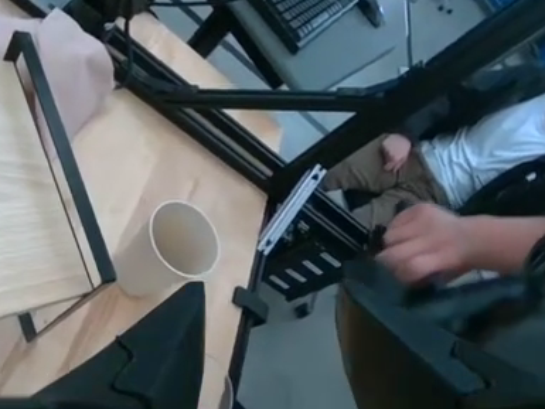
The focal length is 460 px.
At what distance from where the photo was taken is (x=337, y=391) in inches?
72.42

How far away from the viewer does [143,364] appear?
0.064 meters

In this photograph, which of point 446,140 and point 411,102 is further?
point 446,140

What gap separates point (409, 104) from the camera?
1.924ft

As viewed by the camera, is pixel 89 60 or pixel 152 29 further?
pixel 152 29

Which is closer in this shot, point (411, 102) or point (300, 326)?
point (411, 102)

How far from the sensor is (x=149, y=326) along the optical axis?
78 mm

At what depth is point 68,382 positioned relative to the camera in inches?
2.30

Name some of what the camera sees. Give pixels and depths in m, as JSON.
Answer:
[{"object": "person", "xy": [511, 135], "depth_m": 1.555}]

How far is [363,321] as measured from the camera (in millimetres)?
89

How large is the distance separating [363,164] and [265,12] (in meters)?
0.903

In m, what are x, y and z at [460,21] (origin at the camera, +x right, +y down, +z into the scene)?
(2.021, -1.973, 5.230)

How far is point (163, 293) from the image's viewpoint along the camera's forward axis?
1.717 ft

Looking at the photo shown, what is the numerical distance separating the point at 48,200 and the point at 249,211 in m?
0.399

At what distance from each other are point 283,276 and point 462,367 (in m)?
0.828

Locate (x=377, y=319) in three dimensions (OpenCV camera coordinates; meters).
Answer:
(0.019, 0.021, 0.084)

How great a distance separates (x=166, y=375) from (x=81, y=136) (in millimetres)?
533

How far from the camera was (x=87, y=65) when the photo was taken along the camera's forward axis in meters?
0.483
